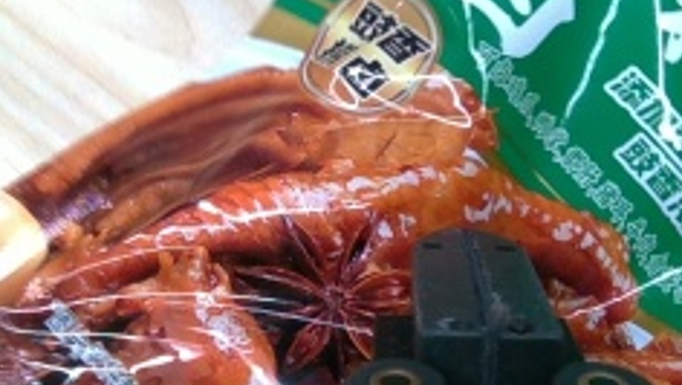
Question: How far into the scene is point (85, 299), counting from the camera? Use a full sentence.
Answer: The z-distance from the camera to point (85, 299) is 9.1 centimetres.

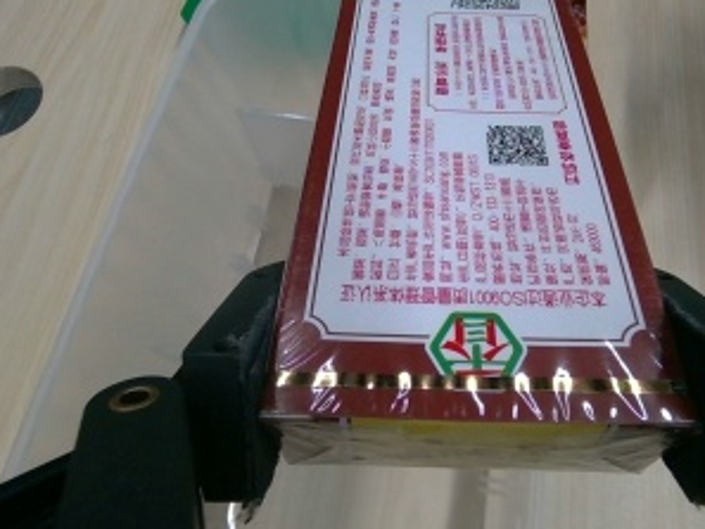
Question: How far into the scene is point (627, 160), counting from the camera? Use a full sentence.
Answer: The z-distance from the camera to point (627, 160) is 25.6 centimetres.

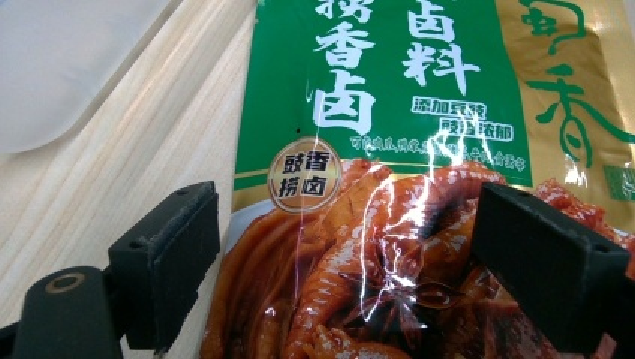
Question: How far into the scene is the food pouch @ (418, 172), counting from the camera? Use a full sentence.
Answer: The z-distance from the camera to the food pouch @ (418, 172) is 10.6 centimetres.

